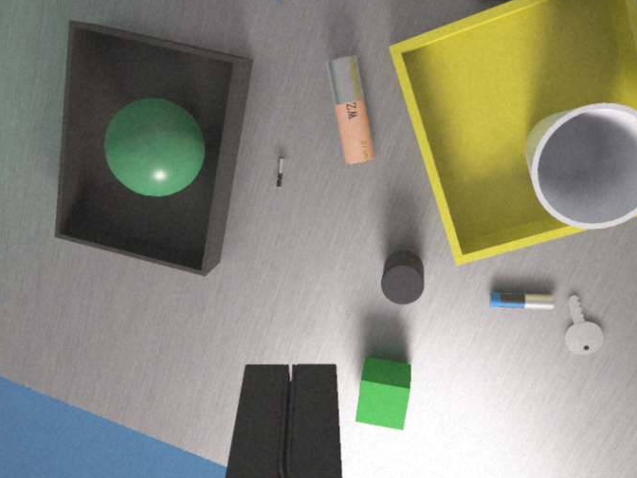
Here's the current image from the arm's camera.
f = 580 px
From where this photo was taken, how far away is the tray near [509, 96]? Reply in plain English.

From the lens, the tray near [509, 96] is about 15.4 in away.

How far away does the cylinder near [403, 277] sit from the point where this was shot? Reply in plain English.

From the lens, the cylinder near [403, 277] is about 15.9 in away.

The bolt near [280, 171] is how far from the camera? Reply in plain English.

The camera sees the bolt near [280, 171] at a depth of 16.9 in.

what is distance of the cup near [595, 164] to the camera
Reply in plain English.

The range from the camera to the cup near [595, 164] is 15.1 in.

Tell me how far into the scene the ball near [154, 147] sits, measured from the camera. Reply in plain English.

From the viewpoint of this photo, the ball near [154, 147] is 14.7 in away.

Point [450, 336] further away than point [623, 173]? True or false?

true

